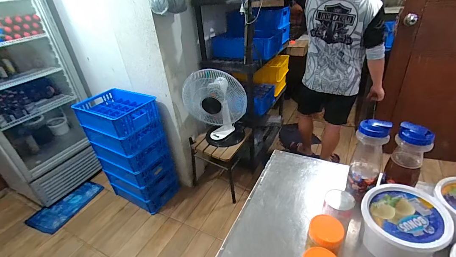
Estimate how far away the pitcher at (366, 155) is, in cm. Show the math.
Edge pixels: (375, 119), (357, 200)
True size ≈ 24.5 cm
Size in the image = sqrt((375 - 357)^2 + (200 - 119)^2) = 83 px
Focal length ≈ 240 px
Depth = focal length * true size / size in the image = 240 * 24.5 / 83 = 70.8 cm
